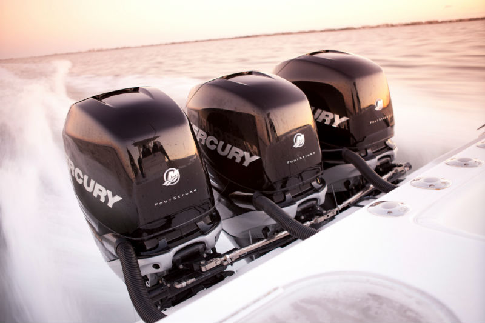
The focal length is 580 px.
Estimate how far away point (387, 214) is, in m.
1.973
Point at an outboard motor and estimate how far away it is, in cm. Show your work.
Pixel: (141, 191)
Edges: (112, 93), (176, 300)
Size in pixels = √((176 - 112)² + (300 - 93)²) = 217 px
True size ≈ 87.8 cm
Depth = focal length · true size / size in pixels = 580 · 87.8 / 217 = 234.7 cm
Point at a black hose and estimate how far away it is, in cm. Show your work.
Pixel: (137, 284)
Edges: (120, 242), (152, 322)
Size in pixels = √((152 - 120)² + (322 - 242)²) = 86 px
True size ≈ 31.7 cm
Depth = focal length · true size / size in pixels = 580 · 31.7 / 86 = 213.8 cm
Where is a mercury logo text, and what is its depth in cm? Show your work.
Pixel: (224, 148)
Edges: (193, 130), (253, 161)
Size in pixels = √((253 - 193)² + (161 - 130)²) = 68 px
True size ≈ 31.7 cm
Depth = focal length · true size / size in pixels = 580 · 31.7 / 68 = 270.4 cm
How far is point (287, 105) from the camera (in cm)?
267.1
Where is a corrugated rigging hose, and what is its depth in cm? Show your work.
Pixel: (282, 217)
Edges: (253, 196), (310, 236)
Size in pixels = √((310 - 253)² + (236 - 196)²) = 70 px
True size ≈ 29.7 cm
Depth = focal length · true size / size in pixels = 580 · 29.7 / 70 = 246.1 cm
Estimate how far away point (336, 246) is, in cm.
180.2
